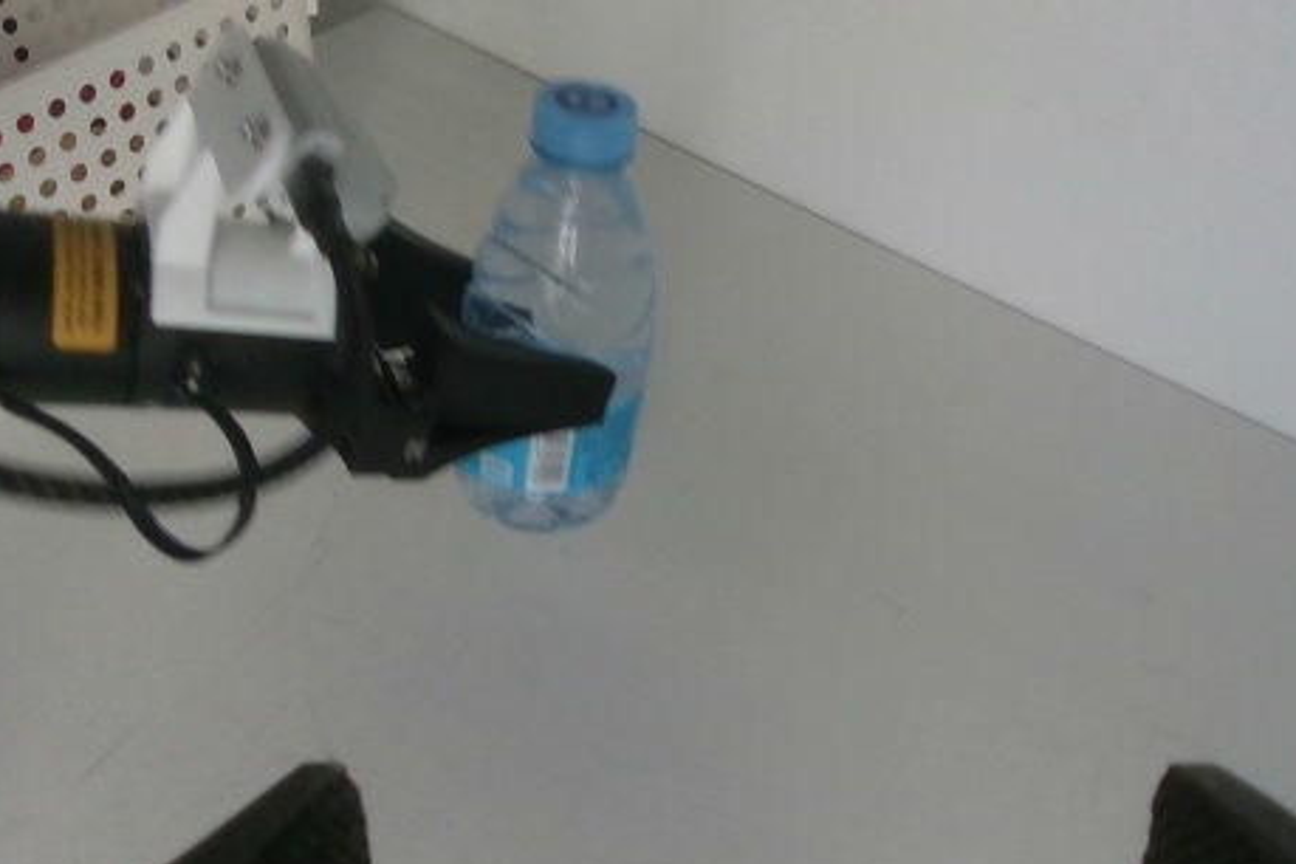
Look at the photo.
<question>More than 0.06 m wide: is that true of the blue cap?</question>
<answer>no</answer>
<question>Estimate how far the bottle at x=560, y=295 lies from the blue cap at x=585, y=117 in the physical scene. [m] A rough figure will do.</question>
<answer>0.06 m</answer>
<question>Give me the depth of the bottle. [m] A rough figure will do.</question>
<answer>0.41 m</answer>
